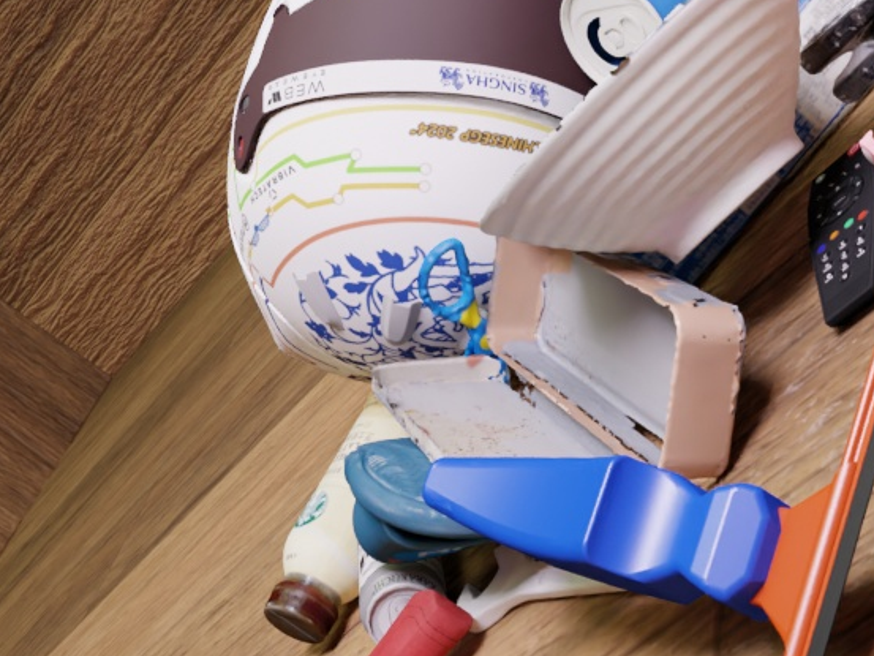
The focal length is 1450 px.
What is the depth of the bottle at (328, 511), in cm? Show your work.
Opposite edges: (371, 396), (299, 641)
Physical size ≈ 15.3 cm
Size in pixels = sqrt((371 - 299)^2 + (641 - 396)^2) = 255 px
Depth = focal length * physical size / size in pixels = 1450 * 15.3 / 255 = 87.0 cm
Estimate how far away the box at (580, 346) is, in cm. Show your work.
Opposite edges: (370, 376), (736, 407)
Physical size ≈ 16.4 cm
Size in pixels = sqrt((736 - 370)^2 + (407 - 376)^2) = 367 px
Depth = focal length * physical size / size in pixels = 1450 * 16.4 / 367 = 64.8 cm
